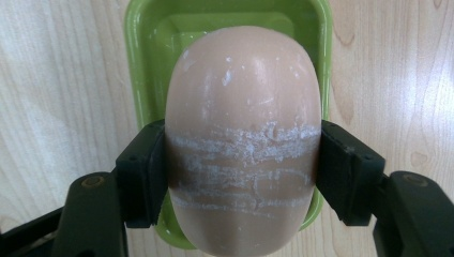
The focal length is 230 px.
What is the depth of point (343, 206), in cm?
7.1
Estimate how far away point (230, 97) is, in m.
0.063
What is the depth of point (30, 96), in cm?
12.6
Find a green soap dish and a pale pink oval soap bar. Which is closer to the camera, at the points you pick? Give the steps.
Green soap dish: at (166, 24), depth: about 10.6 cm
Pale pink oval soap bar: at (243, 118), depth: about 6.4 cm
Compare the depths: 6.4 < 10.6
Answer: pale pink oval soap bar
